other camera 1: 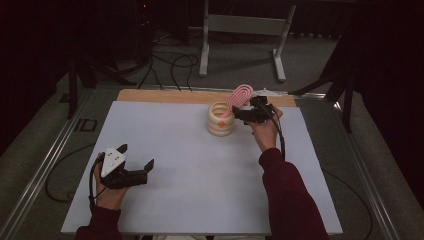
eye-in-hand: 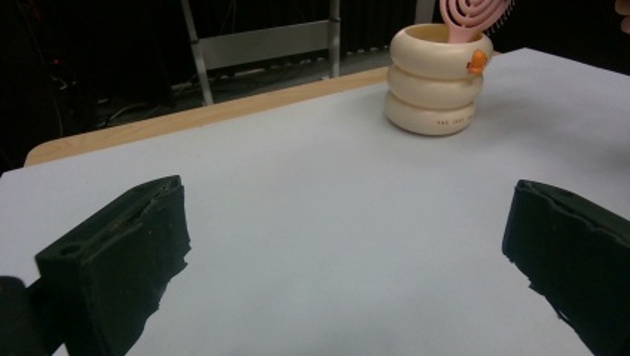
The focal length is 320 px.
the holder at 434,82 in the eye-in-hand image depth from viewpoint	12.6 inches
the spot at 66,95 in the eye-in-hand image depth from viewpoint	52.9 inches
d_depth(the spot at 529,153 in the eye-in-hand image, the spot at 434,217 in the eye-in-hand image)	2.7 inches
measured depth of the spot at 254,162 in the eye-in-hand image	13.0 inches
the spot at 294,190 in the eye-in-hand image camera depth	11.6 inches
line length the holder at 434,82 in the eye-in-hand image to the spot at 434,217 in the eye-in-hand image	5.6 inches
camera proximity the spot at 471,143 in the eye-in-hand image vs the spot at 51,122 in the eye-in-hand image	The spot at 471,143 in the eye-in-hand image
